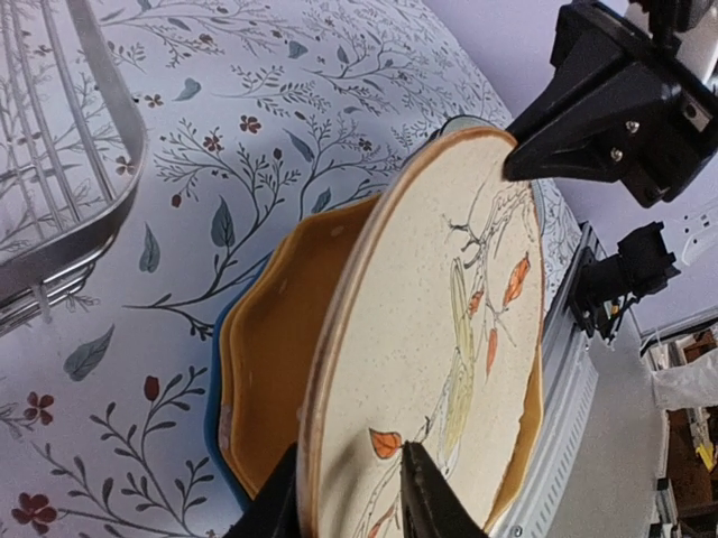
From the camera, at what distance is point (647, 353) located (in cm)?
66.6

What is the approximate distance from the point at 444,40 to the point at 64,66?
0.592 m

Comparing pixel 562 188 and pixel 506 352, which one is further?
pixel 562 188

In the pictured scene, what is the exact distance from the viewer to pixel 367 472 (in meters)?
0.099

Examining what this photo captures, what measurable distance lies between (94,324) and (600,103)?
0.235m

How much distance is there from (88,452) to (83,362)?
0.040m

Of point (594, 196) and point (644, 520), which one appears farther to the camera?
point (594, 196)

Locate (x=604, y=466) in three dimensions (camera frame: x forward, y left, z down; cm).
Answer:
(36.8, -31.6, 25.8)

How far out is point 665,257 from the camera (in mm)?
383

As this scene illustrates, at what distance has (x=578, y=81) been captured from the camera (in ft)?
0.414

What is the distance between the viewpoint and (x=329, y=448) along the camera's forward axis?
81 millimetres

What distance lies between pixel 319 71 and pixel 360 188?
0.418ft

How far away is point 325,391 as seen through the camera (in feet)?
0.206

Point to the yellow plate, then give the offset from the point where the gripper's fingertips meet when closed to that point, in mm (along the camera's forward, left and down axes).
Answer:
[281,336], offset (56, 30, -23)

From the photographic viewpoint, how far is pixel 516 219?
0.174 metres

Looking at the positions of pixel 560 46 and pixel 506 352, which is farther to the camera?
pixel 506 352

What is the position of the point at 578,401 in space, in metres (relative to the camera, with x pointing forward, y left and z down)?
(0.372, -0.258, 0.160)

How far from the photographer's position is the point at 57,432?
0.116 m
